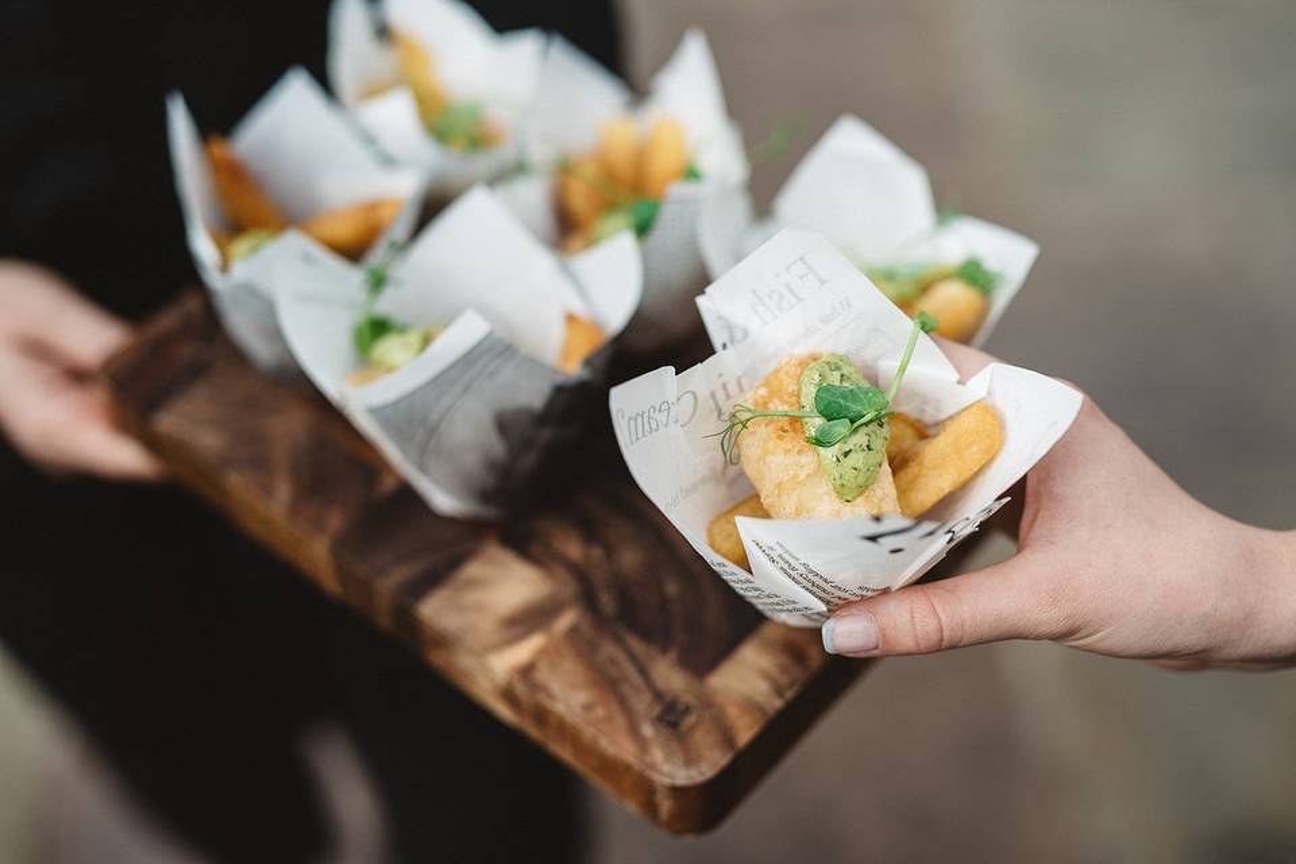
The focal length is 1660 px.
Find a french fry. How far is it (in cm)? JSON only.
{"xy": [948, 458], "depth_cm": 42.4}
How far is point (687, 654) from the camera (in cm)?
49.1
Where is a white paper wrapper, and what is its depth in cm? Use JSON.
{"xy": [748, 351], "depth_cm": 44.4}
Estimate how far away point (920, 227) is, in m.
0.529
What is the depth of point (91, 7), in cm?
63.8
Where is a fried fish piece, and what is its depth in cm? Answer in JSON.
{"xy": [799, 458], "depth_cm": 42.1}
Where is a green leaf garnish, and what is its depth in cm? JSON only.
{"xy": [832, 404], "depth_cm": 40.8}
